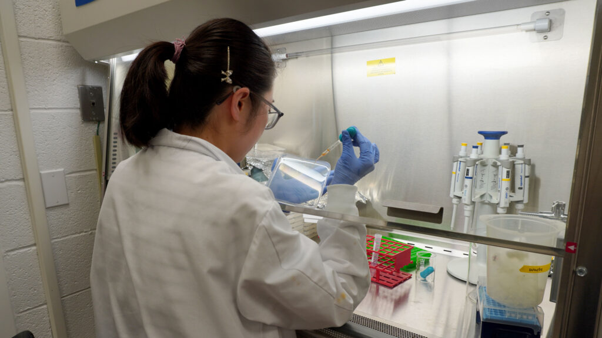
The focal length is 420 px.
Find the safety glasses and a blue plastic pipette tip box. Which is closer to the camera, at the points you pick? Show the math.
Safety glasses: pixel (270, 114), depth: about 83.2 cm
Blue plastic pipette tip box: pixel (508, 313), depth: about 68.6 cm
Compare the depths: 68.6 < 83.2
Closer to the camera: blue plastic pipette tip box
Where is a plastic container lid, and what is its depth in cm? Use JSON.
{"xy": [298, 179], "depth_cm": 97.3}
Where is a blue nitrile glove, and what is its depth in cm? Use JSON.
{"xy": [352, 162], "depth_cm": 84.7}
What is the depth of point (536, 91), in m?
0.849
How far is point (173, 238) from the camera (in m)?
0.636
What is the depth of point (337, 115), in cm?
112.5
